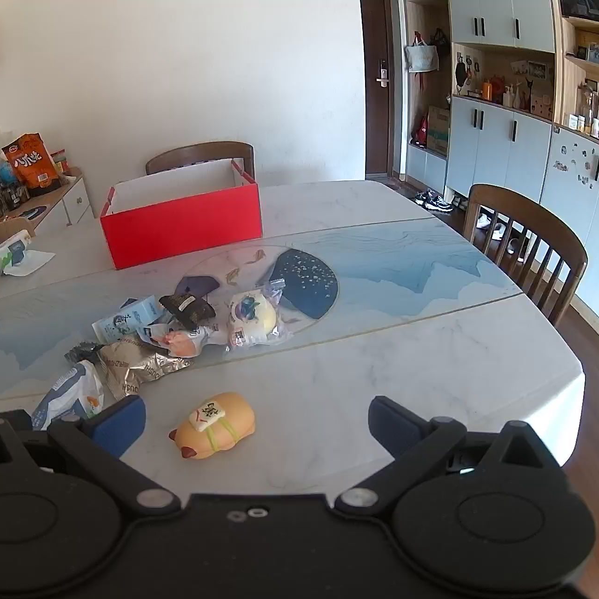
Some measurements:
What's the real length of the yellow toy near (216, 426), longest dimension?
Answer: Maybe 76 mm.
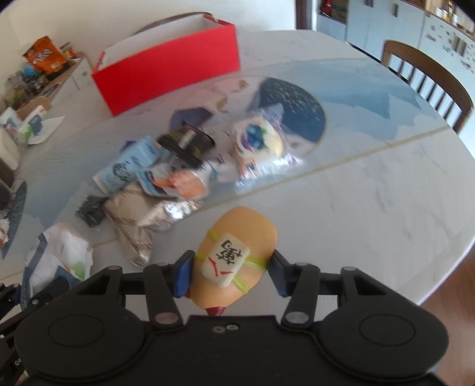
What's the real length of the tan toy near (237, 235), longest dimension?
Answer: Maybe 65 mm.
